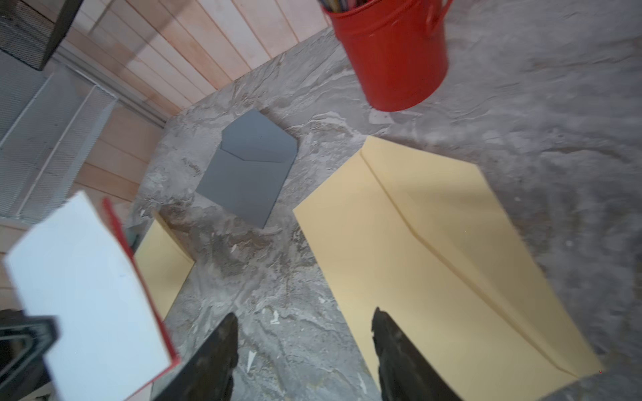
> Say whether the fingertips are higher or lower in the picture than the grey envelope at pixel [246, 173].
The fingertips are lower in the picture.
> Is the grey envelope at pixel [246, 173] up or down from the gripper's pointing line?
Shift down.
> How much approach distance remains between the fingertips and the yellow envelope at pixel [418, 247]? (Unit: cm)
The yellow envelope at pixel [418, 247]: 9.8 centimetres.
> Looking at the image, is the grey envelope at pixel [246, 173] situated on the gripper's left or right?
Pretty sure it's left.
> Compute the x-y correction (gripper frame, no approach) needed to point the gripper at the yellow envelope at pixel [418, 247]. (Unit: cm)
It's 9.6 centimetres right and 3.7 centimetres down.
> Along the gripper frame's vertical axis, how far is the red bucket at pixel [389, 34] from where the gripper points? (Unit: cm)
Move 11.9 centimetres up.
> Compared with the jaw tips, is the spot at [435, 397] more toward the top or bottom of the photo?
The spot at [435, 397] is nearer the bottom of the photo than the jaw tips.
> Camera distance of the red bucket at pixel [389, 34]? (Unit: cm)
That's 18.8 centimetres.
